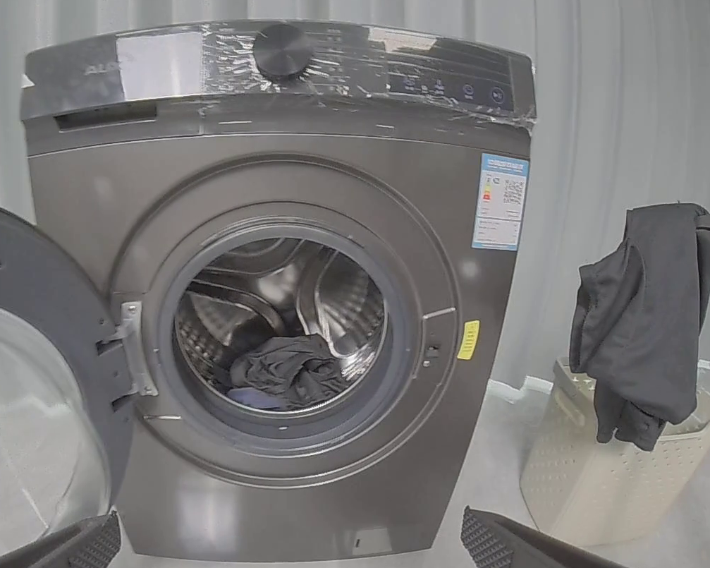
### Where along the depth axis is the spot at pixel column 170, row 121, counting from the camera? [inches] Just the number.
13.3

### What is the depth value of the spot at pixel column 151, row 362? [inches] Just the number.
16.4

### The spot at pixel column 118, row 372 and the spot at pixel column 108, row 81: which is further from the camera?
spot at pixel column 118, row 372

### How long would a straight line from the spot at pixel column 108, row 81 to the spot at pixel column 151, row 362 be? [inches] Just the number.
13.4

